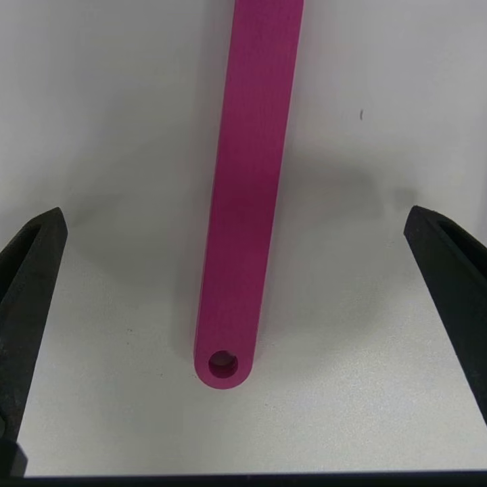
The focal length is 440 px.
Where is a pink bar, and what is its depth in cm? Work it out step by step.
Pixel: (266, 26)
Edges: (213, 188), (276, 196)
Span in the image = √((276 − 213)² + (196 − 188)²) = 64 px
Physical span ≈ 1.8 cm
Distance from the camera = focal length × physical span ÷ span in the image = 440 × 1.8 ÷ 64 = 12.4 cm
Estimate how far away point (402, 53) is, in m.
0.12
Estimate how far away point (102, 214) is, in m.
0.13
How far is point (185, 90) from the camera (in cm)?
12.5
